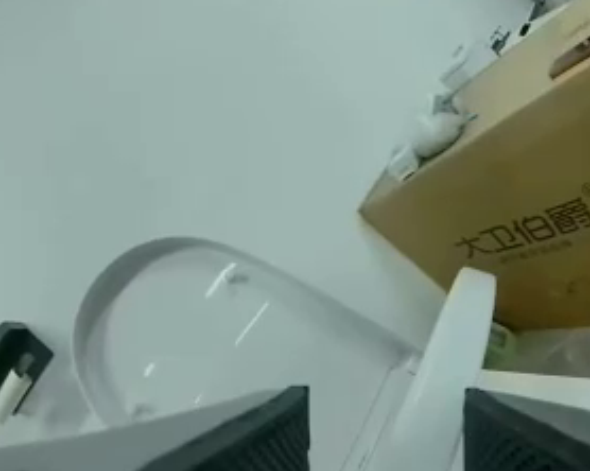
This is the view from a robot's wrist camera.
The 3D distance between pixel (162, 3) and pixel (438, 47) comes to 1.201 metres.
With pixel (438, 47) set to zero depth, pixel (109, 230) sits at -0.604 metres.
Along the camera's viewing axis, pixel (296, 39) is 1.015 metres out.
